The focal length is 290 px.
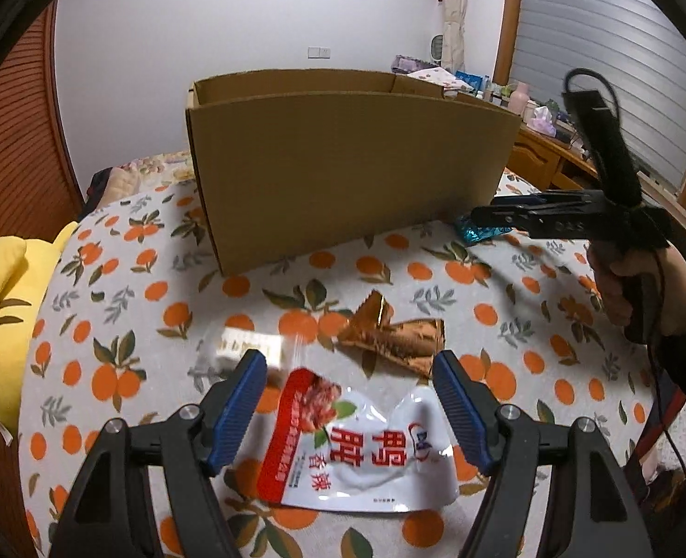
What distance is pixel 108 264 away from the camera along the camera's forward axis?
0.199m

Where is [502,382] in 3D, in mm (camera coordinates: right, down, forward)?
(100, 66, 152)

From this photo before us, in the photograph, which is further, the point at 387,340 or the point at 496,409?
the point at 387,340

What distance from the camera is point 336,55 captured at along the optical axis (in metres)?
1.622

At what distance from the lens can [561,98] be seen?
108.7 cm

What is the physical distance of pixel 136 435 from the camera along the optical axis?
61 millimetres

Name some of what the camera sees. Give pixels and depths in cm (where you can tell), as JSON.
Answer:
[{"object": "table", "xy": [121, 296], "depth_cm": 17.6}, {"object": "small white wrapped sweet", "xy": [249, 343]}, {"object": "brown foil wrapper", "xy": [395, 336], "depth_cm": 14.8}, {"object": "cardboard box", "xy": [349, 166], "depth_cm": 18.2}, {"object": "yellow plush toy", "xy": [5, 324]}, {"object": "red-and-white snack pouch", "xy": [353, 445], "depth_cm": 11.2}]

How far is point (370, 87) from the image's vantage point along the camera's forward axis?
0.361 m

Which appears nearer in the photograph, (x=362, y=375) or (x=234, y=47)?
(x=362, y=375)

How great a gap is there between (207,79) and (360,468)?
1.316 feet

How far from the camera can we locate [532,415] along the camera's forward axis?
0.134m

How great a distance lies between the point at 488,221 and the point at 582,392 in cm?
16.1

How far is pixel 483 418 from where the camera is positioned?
7.1cm

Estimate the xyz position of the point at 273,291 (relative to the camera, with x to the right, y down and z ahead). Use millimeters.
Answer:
(-48, 9, 193)

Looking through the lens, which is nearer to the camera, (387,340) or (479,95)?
(387,340)

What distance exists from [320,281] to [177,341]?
0.354ft

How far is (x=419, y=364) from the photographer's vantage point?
152 millimetres

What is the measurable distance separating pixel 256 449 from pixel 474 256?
0.227 metres
